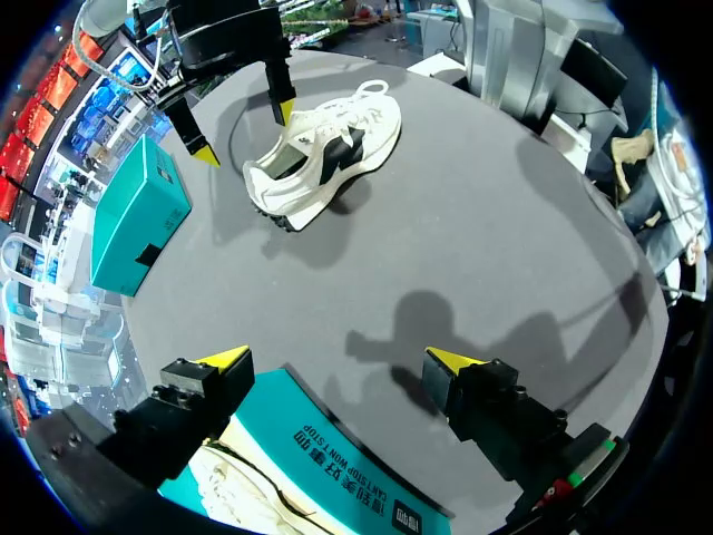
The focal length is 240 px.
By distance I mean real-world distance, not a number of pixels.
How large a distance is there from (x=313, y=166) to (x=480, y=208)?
23.9cm

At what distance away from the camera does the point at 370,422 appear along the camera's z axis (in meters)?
0.252

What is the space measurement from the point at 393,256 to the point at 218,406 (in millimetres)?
272

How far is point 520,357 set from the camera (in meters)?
0.231

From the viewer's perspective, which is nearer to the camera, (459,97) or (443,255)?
(443,255)

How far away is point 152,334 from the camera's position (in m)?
0.369

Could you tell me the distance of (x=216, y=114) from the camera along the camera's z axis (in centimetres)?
55.1

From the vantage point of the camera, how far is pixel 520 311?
0.247m

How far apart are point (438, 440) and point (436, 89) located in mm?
634

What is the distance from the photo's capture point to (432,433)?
0.757 ft

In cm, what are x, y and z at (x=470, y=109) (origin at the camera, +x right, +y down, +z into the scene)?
(24.4, -31.6, 34.9)

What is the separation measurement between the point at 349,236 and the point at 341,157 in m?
0.111

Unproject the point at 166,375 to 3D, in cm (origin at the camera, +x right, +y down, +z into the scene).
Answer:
(-5.9, 3.5, 5.3)

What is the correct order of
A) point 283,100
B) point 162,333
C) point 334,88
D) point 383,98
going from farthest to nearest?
point 334,88 → point 162,333 → point 383,98 → point 283,100

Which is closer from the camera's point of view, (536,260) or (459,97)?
(536,260)

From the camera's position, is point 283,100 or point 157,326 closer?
point 283,100

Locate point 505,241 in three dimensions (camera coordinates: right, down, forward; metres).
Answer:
(0.217, -0.036, 0.276)

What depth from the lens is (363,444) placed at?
24.4cm

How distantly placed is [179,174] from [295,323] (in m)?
0.553

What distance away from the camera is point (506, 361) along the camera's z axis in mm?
235

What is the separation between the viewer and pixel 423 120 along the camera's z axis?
0.361 m

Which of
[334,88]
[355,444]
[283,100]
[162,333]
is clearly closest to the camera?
[283,100]

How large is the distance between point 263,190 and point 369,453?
36.6cm
